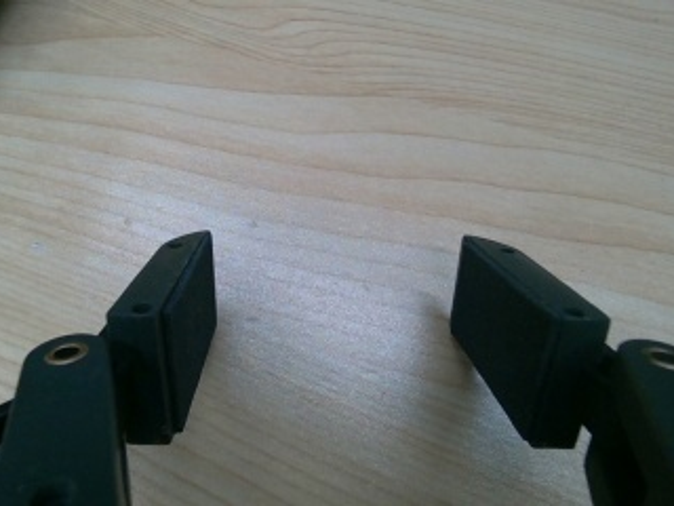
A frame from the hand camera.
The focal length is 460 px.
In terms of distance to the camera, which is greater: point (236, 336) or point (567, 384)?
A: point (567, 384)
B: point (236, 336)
B
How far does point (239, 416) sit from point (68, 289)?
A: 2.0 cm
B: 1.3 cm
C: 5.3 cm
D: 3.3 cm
C
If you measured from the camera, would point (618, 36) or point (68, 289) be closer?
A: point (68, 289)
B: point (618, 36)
A
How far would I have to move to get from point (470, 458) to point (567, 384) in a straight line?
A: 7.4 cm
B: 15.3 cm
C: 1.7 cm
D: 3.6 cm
D
